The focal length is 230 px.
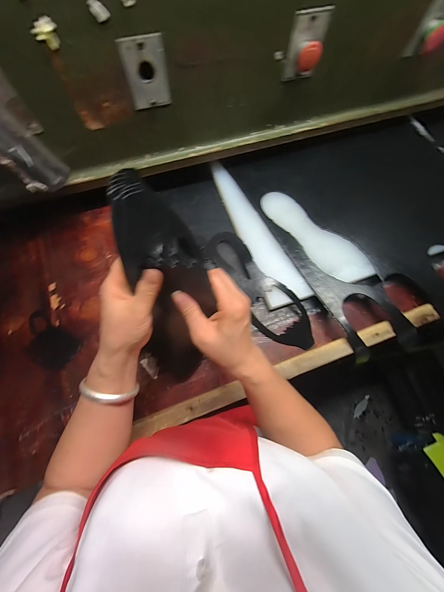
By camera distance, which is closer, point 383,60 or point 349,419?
point 383,60

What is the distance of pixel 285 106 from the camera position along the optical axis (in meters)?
0.483

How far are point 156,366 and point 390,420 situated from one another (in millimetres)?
1323

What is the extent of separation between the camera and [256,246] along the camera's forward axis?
500 millimetres

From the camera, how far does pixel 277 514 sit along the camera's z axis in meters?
0.192

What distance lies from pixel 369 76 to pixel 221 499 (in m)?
0.768

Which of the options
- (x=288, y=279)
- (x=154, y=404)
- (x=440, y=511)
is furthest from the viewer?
(x=440, y=511)

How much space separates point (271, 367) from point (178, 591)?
199 millimetres

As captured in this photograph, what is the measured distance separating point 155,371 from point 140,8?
538mm

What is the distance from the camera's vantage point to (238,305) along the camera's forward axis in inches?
9.46

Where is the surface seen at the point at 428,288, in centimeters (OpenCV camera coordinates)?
(43.1, -1.6, 48.3)

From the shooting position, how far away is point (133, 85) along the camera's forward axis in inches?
14.56

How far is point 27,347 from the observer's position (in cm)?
44.9

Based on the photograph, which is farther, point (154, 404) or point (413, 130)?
point (413, 130)

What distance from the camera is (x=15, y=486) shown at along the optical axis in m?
0.384

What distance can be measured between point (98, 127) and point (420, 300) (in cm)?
71.0

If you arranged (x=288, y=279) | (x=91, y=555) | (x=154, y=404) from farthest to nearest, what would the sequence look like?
1. (x=288, y=279)
2. (x=154, y=404)
3. (x=91, y=555)

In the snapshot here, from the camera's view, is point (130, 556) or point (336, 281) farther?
point (336, 281)

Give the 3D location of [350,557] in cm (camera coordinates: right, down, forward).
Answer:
(9.3, 18.9, 16.7)

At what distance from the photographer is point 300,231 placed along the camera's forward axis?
50.7 cm

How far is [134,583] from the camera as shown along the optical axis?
0.160 metres

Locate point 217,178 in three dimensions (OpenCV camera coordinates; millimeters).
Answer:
(-10, -282, 558)

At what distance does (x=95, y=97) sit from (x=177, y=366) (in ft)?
1.554
